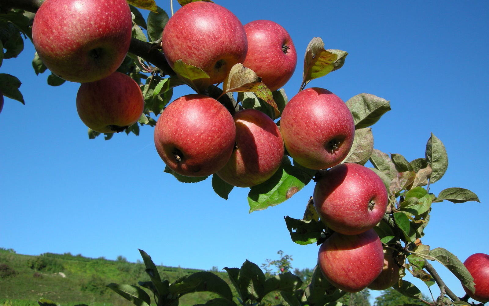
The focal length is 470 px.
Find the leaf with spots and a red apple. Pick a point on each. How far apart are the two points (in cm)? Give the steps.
Leaf with spots: pixel (277, 187), depth ≈ 44.1 cm
Red apple: pixel (317, 128), depth ≈ 42.6 cm
Gap across the image ≈ 6.6 cm
Depth gap = 44.1 − 42.6 = 1.5 cm
Straight-line distance = √(gap across the image² + depth gap²) = √(6.6² + 1.5²) = 6.8 cm
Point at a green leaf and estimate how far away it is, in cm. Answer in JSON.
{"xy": [201, 285], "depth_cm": 56.1}
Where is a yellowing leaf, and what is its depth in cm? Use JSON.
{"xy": [317, 61], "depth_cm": 44.6}
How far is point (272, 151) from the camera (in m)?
0.422
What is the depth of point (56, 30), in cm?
35.5
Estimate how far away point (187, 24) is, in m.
0.395
